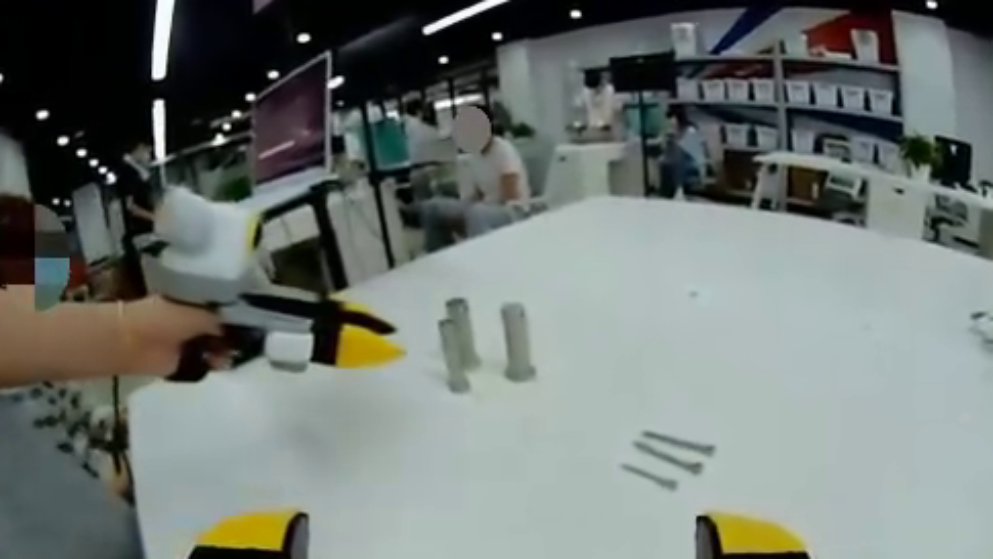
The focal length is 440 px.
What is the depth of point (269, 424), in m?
0.352
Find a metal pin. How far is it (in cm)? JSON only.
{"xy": [514, 314], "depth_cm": 34.9}
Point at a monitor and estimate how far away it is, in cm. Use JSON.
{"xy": [291, 115], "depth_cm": 73.1}
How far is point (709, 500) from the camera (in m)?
0.217
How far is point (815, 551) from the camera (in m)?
0.161
